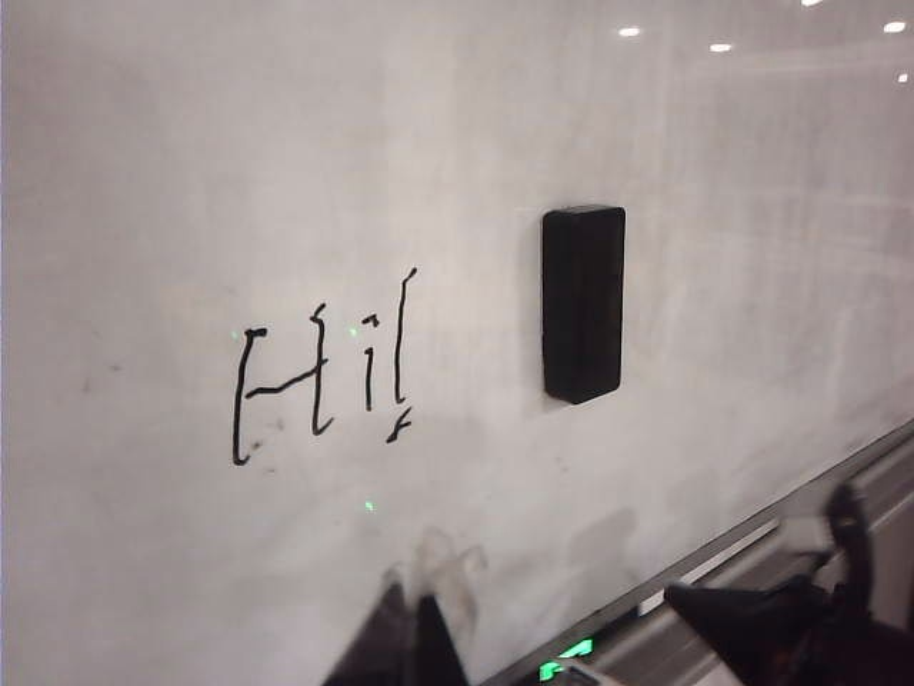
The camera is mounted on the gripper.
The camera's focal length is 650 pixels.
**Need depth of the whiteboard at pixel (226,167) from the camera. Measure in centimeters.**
Its depth is about 28.2 cm.

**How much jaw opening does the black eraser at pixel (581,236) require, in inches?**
Somewhere near 2.1 in.

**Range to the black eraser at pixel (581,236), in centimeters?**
It's roughly 39.5 cm from the lens.

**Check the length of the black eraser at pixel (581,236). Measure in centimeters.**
12.6 cm.

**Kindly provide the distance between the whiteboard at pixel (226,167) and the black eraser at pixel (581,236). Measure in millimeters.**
Roughly 207 mm.

